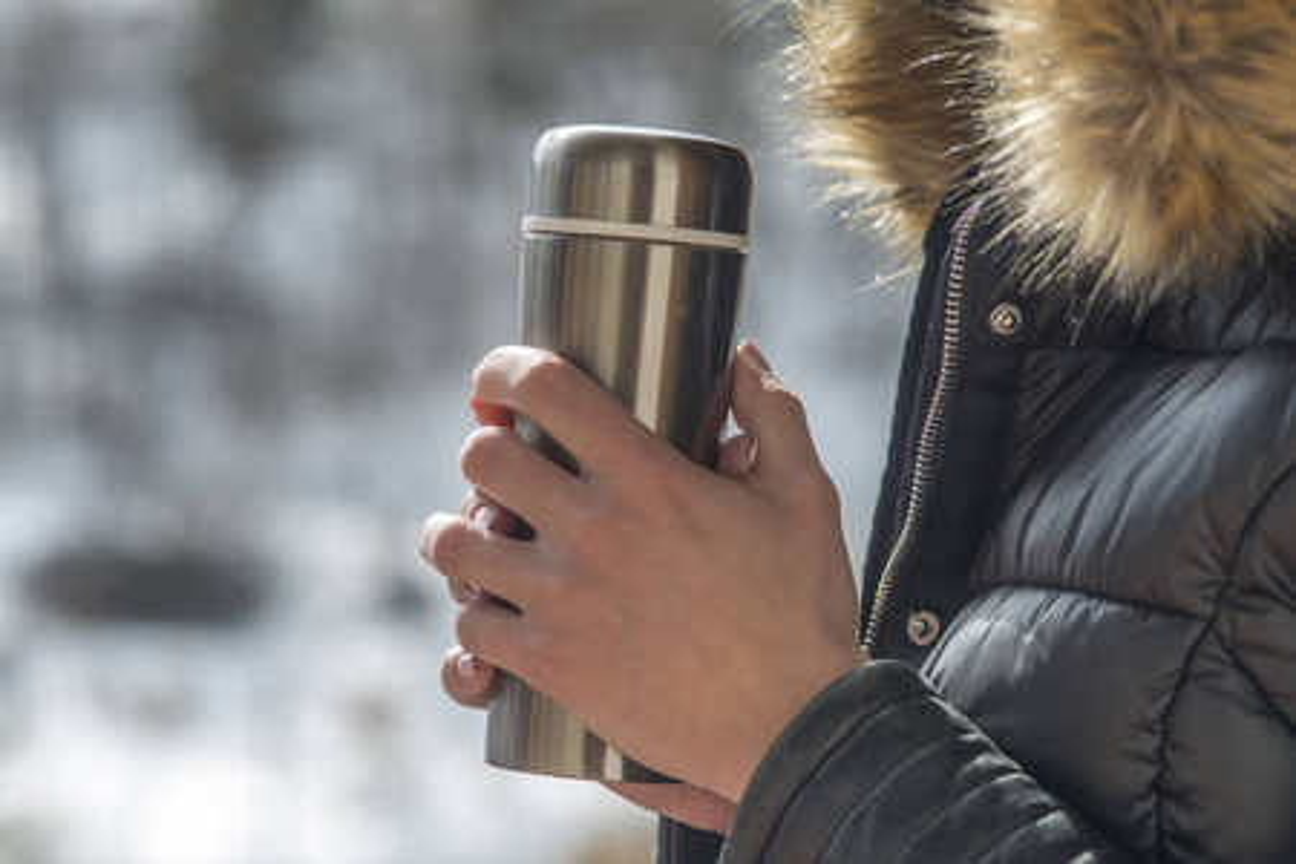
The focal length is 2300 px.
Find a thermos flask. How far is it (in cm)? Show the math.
Location: (626, 335)
Endpoints: (557, 773), (655, 133)
Size in the image = sqrt((655 - 557)**2 + (773 - 133)**2) = 647 px
Physical size ~ 20.1 cm
Depth = focal length * physical size / size in the image = 2300 * 20.1 / 647 = 71.5 cm
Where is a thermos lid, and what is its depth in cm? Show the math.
Location: (640, 185)
Endpoints: (531, 177), (750, 197)
Size in the image = sqrt((750 - 531)**2 + (197 - 177)**2) = 220 px
Physical size ~ 6.8 cm
Depth = focal length * physical size / size in the image = 2300 * 6.8 / 220 = 71.1 cm
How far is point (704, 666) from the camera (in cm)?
70.0
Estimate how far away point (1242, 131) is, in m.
0.675
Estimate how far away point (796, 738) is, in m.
0.691
